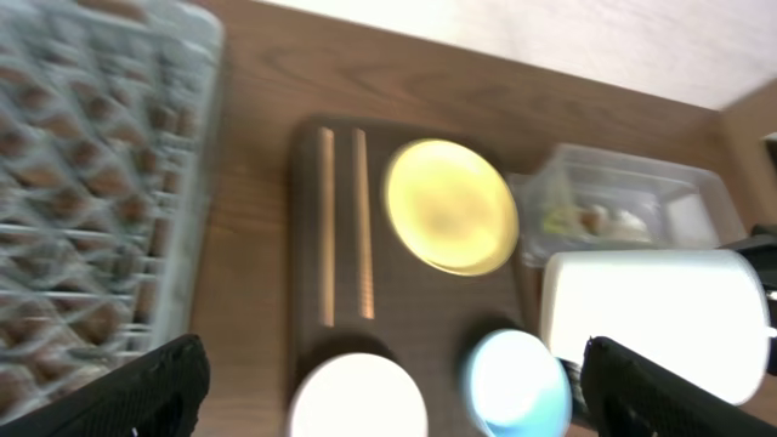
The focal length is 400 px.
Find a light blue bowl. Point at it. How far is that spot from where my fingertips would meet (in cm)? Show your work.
Where the fingertips would meet: at (387, 358), depth ≈ 9.5 cm
Light blue bowl: at (516, 384), depth ≈ 45.3 cm
Forward = object depth - fingertip depth = 45.3 - 9.5 = 35.8 cm
Right of the fingertips ≈ 14.6 cm
Down from the fingertips ≈ 15.7 cm
Total distance = sqrt(forward^2 + right^2 + down^2) = sqrt(35.8^2 + 14.6^2 + 15.7^2) = 41.7 cm
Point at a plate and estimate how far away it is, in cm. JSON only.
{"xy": [449, 198], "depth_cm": 52.3}
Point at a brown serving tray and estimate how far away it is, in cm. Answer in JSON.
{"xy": [438, 308], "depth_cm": 46.0}
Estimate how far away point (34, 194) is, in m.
0.354
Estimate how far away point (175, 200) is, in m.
0.396
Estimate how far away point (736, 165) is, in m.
0.818
